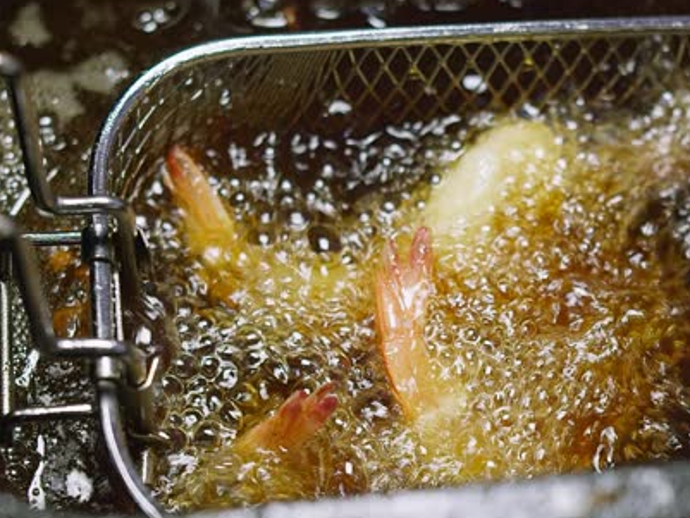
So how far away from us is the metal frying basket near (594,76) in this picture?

51.4 centimetres

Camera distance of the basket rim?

48.0 centimetres

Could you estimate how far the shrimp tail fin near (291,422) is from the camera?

44.1 centimetres

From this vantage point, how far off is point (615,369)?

46.6 centimetres

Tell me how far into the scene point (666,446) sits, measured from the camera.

45.9 centimetres

